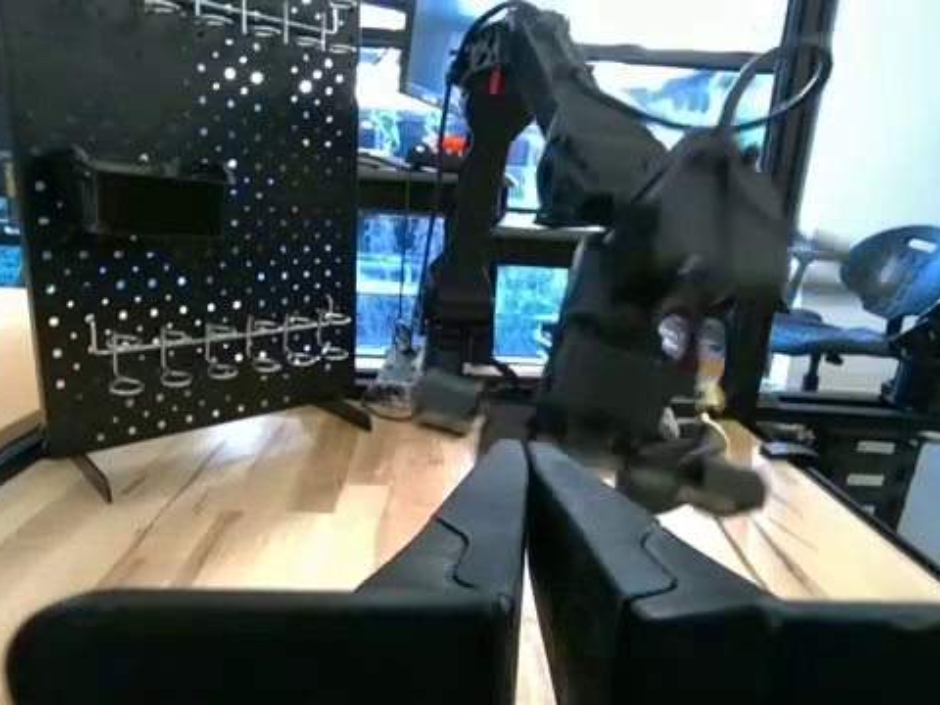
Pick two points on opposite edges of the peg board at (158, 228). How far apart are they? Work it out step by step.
Physical size ≈ 28.2 cm
Edges: (24, 228), (355, 228)
Size in pixels = 355 - 24 = 331 px
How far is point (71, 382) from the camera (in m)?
0.50
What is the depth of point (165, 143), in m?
0.51
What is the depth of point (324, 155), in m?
0.60
